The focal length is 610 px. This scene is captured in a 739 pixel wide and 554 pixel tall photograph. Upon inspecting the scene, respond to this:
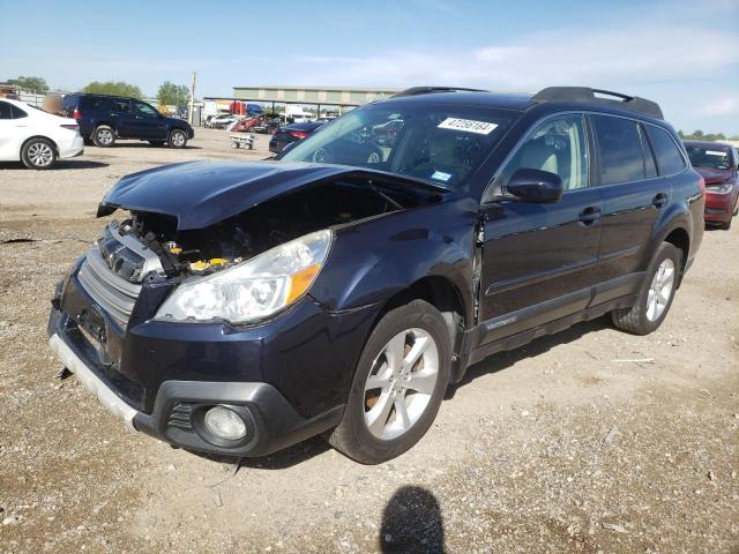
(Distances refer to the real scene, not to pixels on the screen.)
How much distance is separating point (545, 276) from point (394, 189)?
120cm

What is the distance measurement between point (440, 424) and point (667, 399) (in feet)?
5.37

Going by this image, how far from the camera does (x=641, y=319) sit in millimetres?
4910

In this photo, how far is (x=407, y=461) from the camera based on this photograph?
2.99m

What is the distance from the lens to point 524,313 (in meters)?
3.56

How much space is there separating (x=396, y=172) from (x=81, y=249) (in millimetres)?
4225

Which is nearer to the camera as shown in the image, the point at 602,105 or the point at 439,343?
the point at 439,343

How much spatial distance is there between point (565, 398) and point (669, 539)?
1310mm

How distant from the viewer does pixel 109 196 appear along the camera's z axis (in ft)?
10.1

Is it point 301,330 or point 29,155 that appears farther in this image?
point 29,155

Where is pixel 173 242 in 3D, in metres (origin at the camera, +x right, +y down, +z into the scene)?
(-0.97, -0.17, 3.04)

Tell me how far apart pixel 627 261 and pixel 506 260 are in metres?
1.62

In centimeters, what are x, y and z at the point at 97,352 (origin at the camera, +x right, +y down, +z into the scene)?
(-122, 34, 274)

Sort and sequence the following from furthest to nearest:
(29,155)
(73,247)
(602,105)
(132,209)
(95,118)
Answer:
(95,118), (29,155), (73,247), (602,105), (132,209)

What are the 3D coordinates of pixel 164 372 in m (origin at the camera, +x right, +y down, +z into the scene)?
(-0.78, 0.36, 2.32)

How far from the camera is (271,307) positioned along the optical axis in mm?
2312

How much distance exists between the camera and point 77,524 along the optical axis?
94.0 inches

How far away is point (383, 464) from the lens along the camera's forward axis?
2.94 m

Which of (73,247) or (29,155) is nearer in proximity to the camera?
(73,247)

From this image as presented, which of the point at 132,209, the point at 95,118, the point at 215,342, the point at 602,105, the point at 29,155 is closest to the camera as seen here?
the point at 215,342

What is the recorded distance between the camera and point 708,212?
11102 mm

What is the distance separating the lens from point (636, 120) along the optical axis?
459cm

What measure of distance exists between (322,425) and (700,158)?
1220 centimetres
